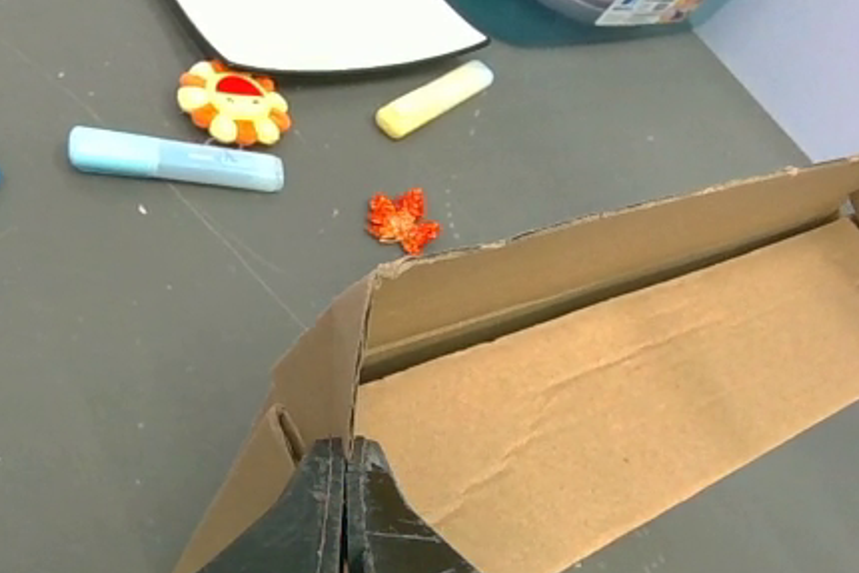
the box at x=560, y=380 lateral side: Right.
